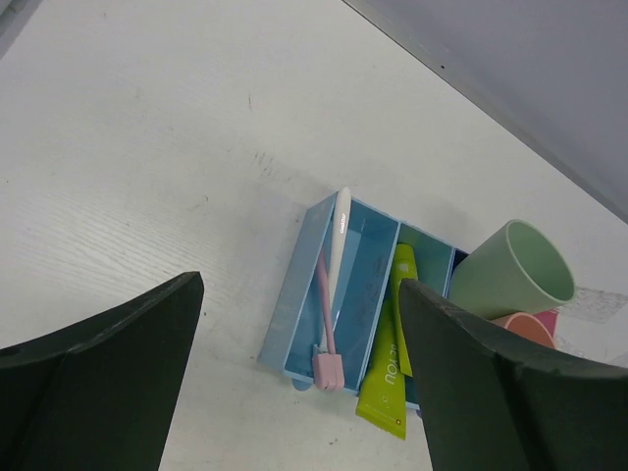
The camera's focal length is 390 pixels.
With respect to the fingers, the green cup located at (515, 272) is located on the right.
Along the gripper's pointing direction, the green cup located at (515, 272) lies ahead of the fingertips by 108 millimeters.
